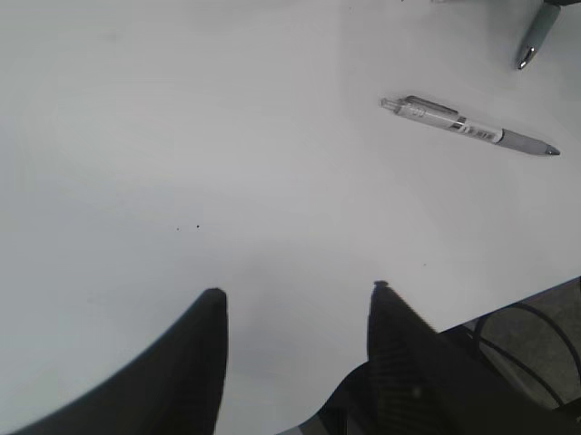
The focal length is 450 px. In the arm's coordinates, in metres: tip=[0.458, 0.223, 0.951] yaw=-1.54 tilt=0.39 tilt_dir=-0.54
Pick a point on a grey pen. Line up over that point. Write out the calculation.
Grey pen: pixel (412, 108)
Where the gripper would land: (236, 237)
Gap right in the picture ≈ 0.123 m
Gap up in the picture ≈ 0.090 m
Picture right, in the arm's axes = (cos(yaw), sin(yaw)) = (cos(-1.54), sin(-1.54)) = (0.031, -1.000)
Picture up, in the arm's axes = (-sin(yaw), cos(yaw)) = (1.000, 0.031)
Move = gap right * picture right + gap up * picture up = 0.123 * (0.031, -1.000) + 0.090 * (1.000, 0.031) = (0.094, -0.120) m
Target = tip + move = (0.458, 0.223) + (0.094, -0.120) = (0.552, 0.103) m
Distance to move = sqrt(0.094^2 + (-0.120)^2) = 0.152 m
Lined up already (within 0.02 m)? 0.152 >= 0.02, so no
